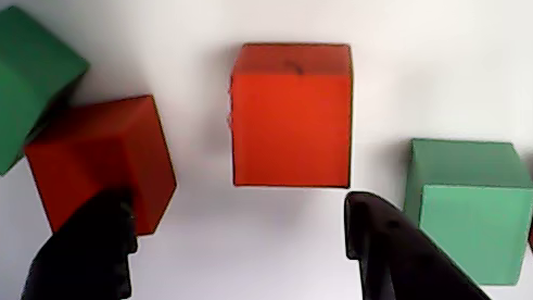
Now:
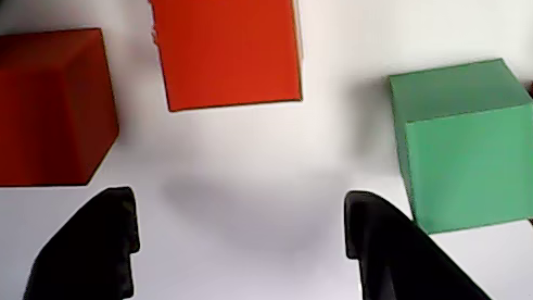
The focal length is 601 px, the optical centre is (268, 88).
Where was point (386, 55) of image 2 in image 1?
[425, 131]
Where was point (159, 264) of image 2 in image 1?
out of view
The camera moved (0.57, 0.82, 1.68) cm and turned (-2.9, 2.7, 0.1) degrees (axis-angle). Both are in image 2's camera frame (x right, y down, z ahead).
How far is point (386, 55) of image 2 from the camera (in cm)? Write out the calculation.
Same point in image 1: (425, 131)
Lens distortion: too large to triangulate
Estimated depth ≈ 10.1 cm
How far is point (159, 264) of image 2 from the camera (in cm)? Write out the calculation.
Same point in image 1: out of view, so can't triangulate
Estimated depth ≈ 11.6 cm
